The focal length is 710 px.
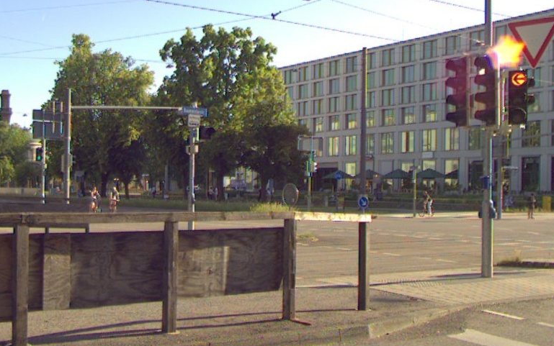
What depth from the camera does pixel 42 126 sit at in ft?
110

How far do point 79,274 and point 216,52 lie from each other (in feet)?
208

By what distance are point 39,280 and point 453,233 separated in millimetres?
18726

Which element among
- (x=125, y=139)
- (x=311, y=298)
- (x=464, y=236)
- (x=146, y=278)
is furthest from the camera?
(x=125, y=139)

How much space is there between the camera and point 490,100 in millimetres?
11522

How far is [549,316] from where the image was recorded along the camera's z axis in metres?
8.72

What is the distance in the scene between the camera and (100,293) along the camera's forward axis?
6019 mm

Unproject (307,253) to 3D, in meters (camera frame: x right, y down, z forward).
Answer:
(0.60, 1.64, 15.25)

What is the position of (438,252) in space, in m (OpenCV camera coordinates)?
(3.40, 1.66, 16.04)

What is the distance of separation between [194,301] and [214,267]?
132 centimetres

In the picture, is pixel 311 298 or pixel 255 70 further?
pixel 255 70

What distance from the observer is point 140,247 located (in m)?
6.24

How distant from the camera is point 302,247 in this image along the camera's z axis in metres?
16.6

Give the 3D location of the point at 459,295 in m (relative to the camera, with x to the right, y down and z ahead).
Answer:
(2.29, 1.52, 9.60)

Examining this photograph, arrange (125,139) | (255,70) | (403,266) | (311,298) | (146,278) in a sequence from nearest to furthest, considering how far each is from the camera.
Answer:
(146,278), (311,298), (403,266), (255,70), (125,139)

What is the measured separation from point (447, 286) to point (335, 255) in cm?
501

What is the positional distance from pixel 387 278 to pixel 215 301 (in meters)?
3.48

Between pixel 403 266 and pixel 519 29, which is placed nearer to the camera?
pixel 519 29

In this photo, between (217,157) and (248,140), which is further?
(217,157)

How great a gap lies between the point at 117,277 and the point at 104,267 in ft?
0.48

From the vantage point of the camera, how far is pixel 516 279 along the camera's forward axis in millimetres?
11340

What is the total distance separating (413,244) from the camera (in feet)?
58.4

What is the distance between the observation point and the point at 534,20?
1165 cm
